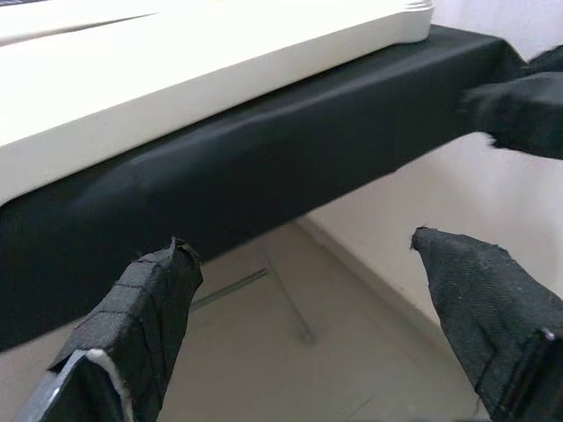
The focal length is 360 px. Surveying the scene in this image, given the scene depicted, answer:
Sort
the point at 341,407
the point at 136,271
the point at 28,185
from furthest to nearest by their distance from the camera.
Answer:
the point at 341,407 > the point at 28,185 > the point at 136,271

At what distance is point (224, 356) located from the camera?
798 millimetres

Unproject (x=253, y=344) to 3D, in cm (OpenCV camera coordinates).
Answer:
(-6.5, 29.5, 82.2)

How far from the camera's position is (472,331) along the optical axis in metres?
0.078

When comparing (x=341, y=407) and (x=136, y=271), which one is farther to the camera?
(x=341, y=407)

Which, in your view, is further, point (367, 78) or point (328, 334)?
point (328, 334)

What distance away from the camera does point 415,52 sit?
27.0 cm

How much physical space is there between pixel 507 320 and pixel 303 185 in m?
0.161

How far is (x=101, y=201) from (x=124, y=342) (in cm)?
11.9

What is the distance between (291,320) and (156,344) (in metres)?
0.826

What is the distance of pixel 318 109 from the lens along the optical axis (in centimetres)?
20.7

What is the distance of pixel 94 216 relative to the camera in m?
0.164

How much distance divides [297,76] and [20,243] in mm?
179

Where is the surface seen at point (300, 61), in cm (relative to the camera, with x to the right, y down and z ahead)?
(1.2, -10.1, 22.9)

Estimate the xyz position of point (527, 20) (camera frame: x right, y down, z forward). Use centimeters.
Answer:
(27.3, -21.9, 38.6)

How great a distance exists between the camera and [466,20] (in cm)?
43.1

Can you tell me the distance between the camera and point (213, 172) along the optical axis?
0.610 feet

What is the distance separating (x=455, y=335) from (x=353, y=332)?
2.688 ft

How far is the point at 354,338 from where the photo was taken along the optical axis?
0.844 meters

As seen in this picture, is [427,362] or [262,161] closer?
[262,161]

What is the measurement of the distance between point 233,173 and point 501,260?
0.142m

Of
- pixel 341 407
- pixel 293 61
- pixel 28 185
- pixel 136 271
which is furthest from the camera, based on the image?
pixel 341 407

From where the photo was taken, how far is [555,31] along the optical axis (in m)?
0.372
